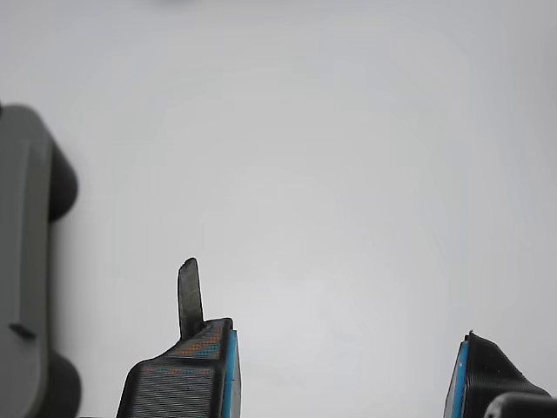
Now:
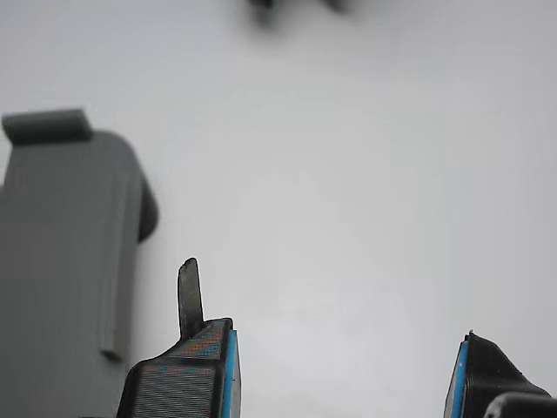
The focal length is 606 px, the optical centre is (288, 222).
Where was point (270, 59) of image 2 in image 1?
[178, 19]
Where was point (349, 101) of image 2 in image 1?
[262, 45]
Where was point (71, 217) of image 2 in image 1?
out of view
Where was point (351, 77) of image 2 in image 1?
[262, 22]
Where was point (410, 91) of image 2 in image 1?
[326, 26]
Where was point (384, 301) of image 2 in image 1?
[319, 242]
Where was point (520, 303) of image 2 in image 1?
[476, 226]
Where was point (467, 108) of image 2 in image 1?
[390, 34]
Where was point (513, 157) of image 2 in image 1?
[447, 76]
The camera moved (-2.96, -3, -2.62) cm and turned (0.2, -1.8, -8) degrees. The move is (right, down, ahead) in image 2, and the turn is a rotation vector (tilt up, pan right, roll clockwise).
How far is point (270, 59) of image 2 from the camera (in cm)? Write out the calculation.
Match in image 1: (178, 19)
Lens distortion: too large to triangulate
Depth ≈ 40.3 cm
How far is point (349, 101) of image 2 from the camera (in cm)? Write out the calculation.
Match in image 1: (262, 45)
Lens distortion: too large to triangulate
Depth ≈ 38.7 cm
